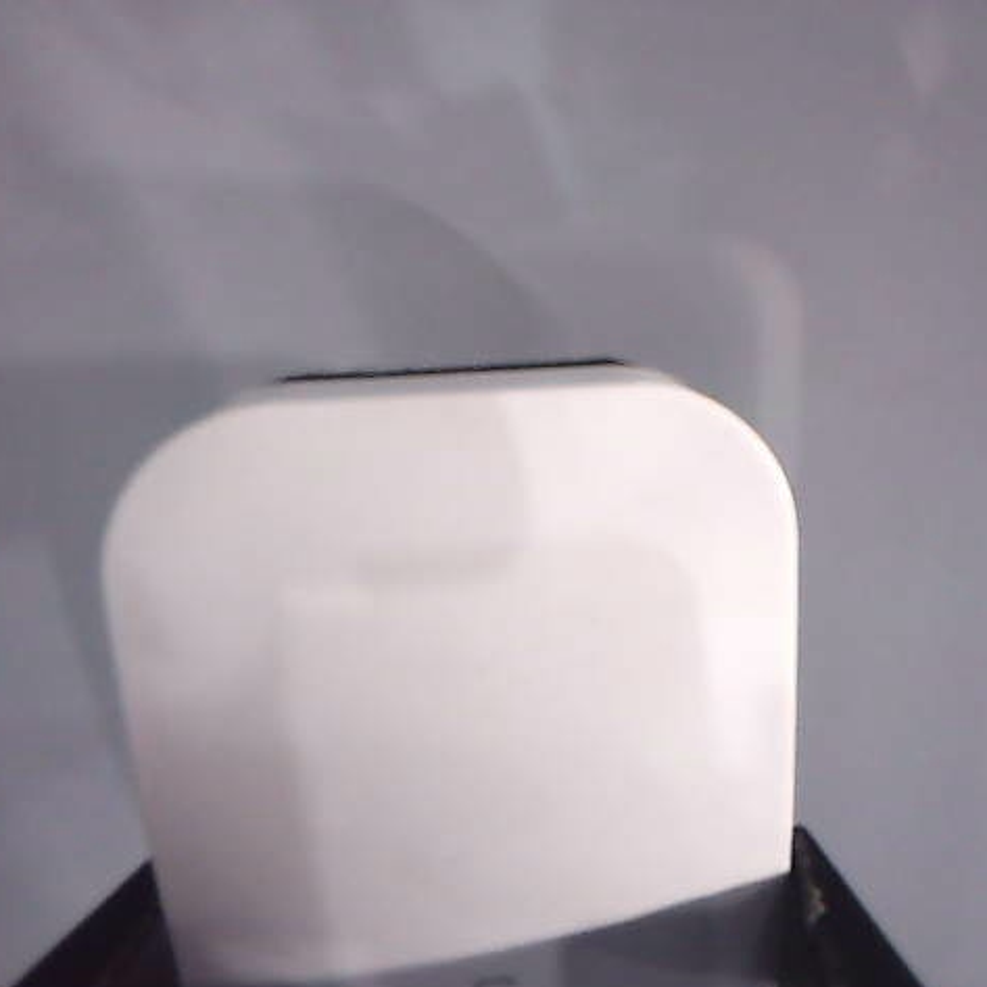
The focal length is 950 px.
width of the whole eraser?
5.6 cm.
